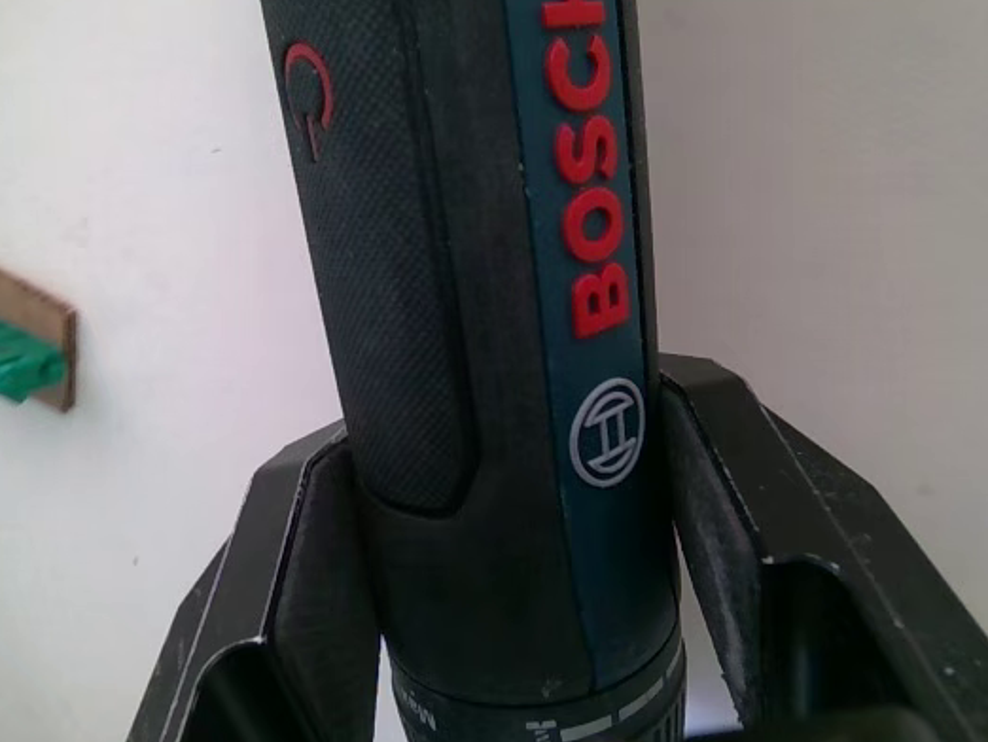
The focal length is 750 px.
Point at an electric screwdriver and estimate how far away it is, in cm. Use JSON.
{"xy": [457, 55], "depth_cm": 6.0}
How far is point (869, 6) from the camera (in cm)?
8.0
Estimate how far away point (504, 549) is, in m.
0.07
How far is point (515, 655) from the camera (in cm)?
7.8
